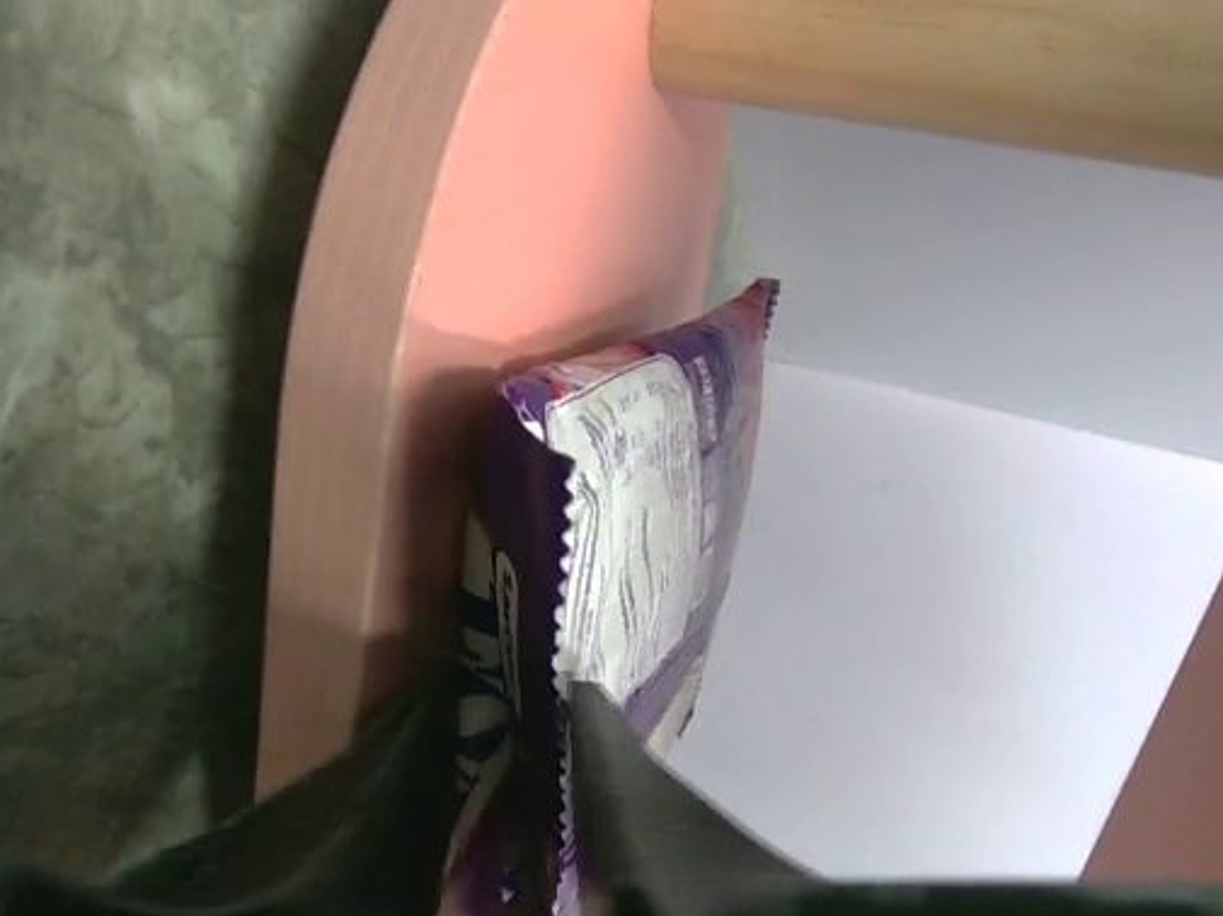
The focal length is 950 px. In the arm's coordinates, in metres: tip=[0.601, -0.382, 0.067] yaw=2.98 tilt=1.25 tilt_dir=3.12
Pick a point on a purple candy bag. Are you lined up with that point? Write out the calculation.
Purple candy bag: at (613, 466)
Spot straight below the gripper: (494, 692)
Error right in the picture ≈ 0.023 m
Error up in the picture ≈ 0.030 m
Picture right, in the arm's axes = (cos(yaw), sin(yaw)) = (cos(2.98), sin(2.98)) = (-0.987, 0.161)
Picture up, in the arm's axes = (-sin(yaw), cos(yaw)) = (-0.161, -0.987)
Move = error right × picture right + error up × picture up = 0.023 × (-0.987, 0.161) + 0.030 × (-0.161, -0.987) = (-0.028, -0.026) m
Target = tip + move = (0.601, -0.382) + (-0.028, -0.026) = (0.573, -0.408) m
Distance to move = √((-0.028)² + (-0.026)²) = 0.038 m
Lined up (within 0.02 m)? 0.038 ≥ 0.02, so no
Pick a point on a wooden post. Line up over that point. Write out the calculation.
Wooden post: at (1173, 81)
Spot straight below the gripper: (494, 692)
Error right in the picture ≈ 0.088 m
Error up in the picture ≈ 0.074 m
Picture right, in the arm's axes = (cos(yaw), sin(yaw)) = (cos(2.98), sin(2.98)) = (-0.987, 0.161)
Picture up, in the arm's axes = (-sin(yaw), cos(yaw)) = (-0.161, -0.987)
Move = error right × picture right + error up × picture up = 0.088 × (-0.987, 0.161) + 0.074 × (-0.161, -0.987) = (-0.099, -0.059) m
Target = tip + move = (0.601, -0.382) + (-0.099, -0.059) = (0.502, -0.441) m
Distance to move = √((-0.099)² + (-0.059)²) = 0.115 m
Lined up before moving (within 0.02 m)? 0.115 ≥ 0.02, so no
